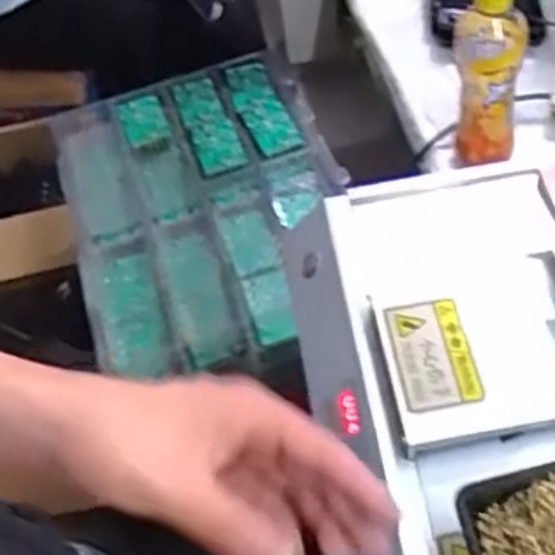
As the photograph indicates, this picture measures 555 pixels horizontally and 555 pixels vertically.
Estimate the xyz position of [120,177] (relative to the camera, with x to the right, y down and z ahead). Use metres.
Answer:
(-0.228, -0.147, 1.213)

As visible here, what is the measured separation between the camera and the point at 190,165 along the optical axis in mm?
1133

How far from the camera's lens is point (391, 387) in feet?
1.806

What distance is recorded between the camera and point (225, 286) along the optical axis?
104.7cm

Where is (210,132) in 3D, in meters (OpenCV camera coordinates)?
(-0.095, -0.206, 1.164)

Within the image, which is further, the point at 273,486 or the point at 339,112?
the point at 339,112

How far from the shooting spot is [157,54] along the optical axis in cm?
146.2

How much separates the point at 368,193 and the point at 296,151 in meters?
0.470

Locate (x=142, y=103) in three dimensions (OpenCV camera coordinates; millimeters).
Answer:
(-199, -257, 1210)

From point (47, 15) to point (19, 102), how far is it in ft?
0.566

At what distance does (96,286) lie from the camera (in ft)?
3.540

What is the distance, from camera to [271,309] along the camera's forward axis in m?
1.007

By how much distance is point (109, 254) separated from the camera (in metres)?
1.091

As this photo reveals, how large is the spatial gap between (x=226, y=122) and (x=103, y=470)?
872 millimetres

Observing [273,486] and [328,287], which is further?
[328,287]

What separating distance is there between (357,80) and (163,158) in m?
0.332

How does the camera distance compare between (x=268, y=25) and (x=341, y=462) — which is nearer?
(x=341, y=462)

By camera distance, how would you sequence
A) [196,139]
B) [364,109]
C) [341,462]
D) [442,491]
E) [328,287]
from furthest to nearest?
[364,109] → [196,139] → [328,287] → [442,491] → [341,462]

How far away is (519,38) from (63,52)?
100.1 centimetres

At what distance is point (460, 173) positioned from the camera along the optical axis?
2.202 feet

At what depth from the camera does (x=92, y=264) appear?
1.094 m

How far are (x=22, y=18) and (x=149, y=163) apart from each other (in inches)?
20.48

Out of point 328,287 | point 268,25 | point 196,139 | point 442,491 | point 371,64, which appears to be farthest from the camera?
point 268,25
